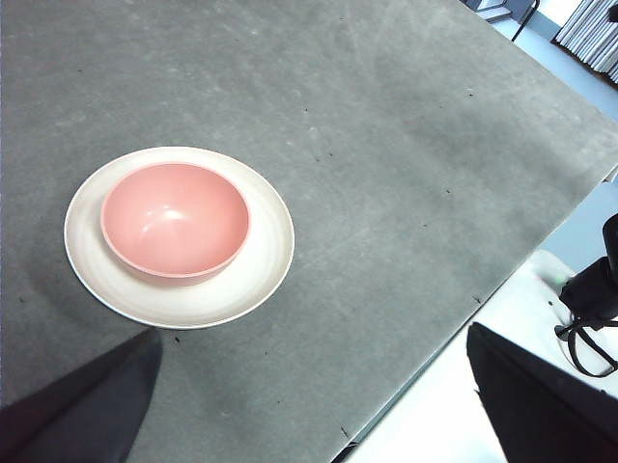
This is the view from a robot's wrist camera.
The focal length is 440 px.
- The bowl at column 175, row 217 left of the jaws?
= yes
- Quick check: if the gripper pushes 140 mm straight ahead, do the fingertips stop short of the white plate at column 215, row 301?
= yes
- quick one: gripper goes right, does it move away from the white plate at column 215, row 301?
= yes
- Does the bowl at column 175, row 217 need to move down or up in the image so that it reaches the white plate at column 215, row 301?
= down
